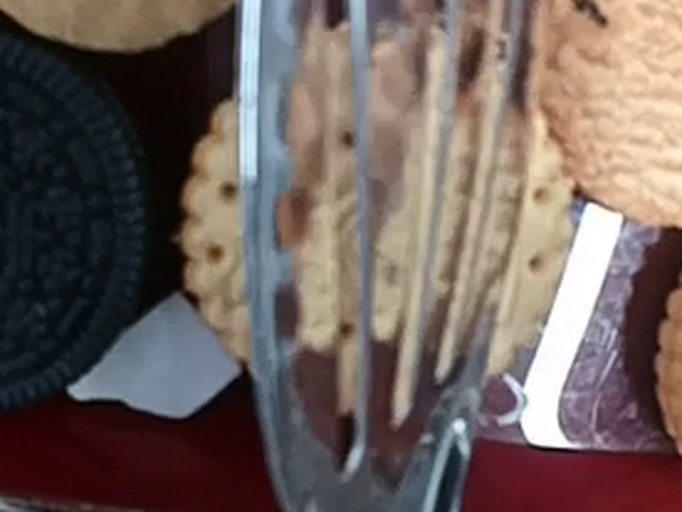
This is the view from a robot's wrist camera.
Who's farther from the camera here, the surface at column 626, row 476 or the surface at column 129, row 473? the surface at column 626, row 476
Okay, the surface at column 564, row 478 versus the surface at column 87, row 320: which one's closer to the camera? the surface at column 87, row 320
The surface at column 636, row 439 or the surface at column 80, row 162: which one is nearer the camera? the surface at column 80, row 162
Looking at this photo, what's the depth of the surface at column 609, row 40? approx. 3.9 inches
